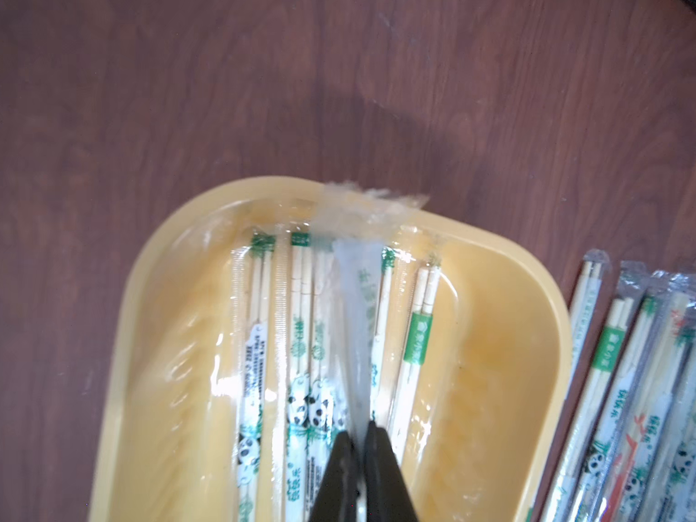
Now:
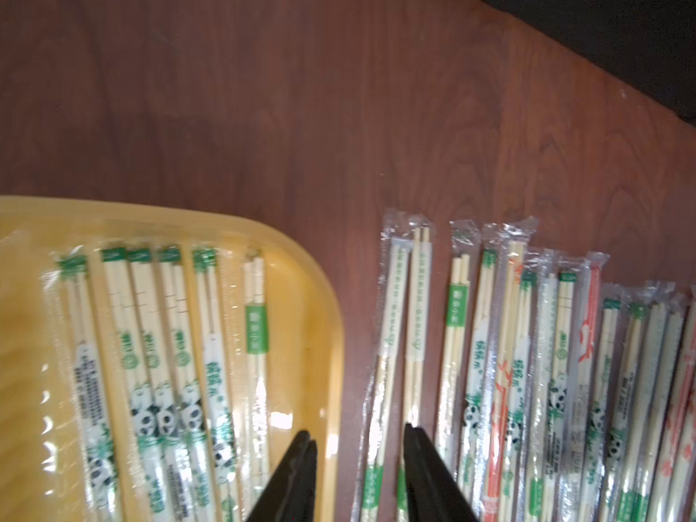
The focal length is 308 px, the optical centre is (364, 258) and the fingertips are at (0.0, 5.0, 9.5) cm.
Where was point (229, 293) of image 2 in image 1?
[397, 297]
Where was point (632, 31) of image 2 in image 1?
out of view
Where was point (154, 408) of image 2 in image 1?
[310, 399]
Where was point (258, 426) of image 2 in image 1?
[398, 437]
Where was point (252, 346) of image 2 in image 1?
[413, 355]
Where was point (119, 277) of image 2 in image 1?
[304, 263]
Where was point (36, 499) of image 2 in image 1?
[190, 466]
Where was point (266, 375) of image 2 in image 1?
[416, 386]
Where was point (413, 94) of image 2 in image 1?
[613, 120]
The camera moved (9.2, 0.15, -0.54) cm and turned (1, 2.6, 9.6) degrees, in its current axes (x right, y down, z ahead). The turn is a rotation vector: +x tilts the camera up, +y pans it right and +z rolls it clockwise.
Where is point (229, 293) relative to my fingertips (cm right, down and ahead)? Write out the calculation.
Match in image 1: (397, 297)
Lens distortion: small
Without the rotation = (397, 297) rotated by (-1, -2.6, -9.6) degrees = (390, 297)
Shift in x = 390 − 229 = 161 px
Pixels from centre = 390 − 364 = 26 px
Depth = (focal length × move right − pixels from centre × move ahead) / shift = (308 × 9.2 − 26 × (-0.54)) / 161 = (2833.6 − (-14.04)) / 161 = 2847.64 / 161 = 17.7 cm
Right of the camera = (x − centre x) × depth / focal length = (229 − 364) × 17.7 / 308 = -7.8 cm
Down from the camera = (y − centre y) × depth / focal length = (293 − 258) × 17.7 / 308 = 2.0 cm
From the fingertips = (right, down, depth) − fingertips = (-7.8, 2.0, 17.7) − (0.0, 5.0, 9.5) = (-7.8, -3.0, 8.2) cm
Is that point where the fingertips would close? no
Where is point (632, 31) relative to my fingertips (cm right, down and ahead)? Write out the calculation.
Match in image 1: out of view, so can't triangulate
Estimated depth ≈ 17.2 cm
Right of the camera ≈ 15.0 cm
Down from the camera ≈ -11.9 cm
From the fingertips = (right, down, depth) − fingertips = (15.0, -11.9, 17.2) − (0.0, 5.0, 9.5) = (15.0, -16.9, 7.7) cm
Is that point where the fingertips would close? no
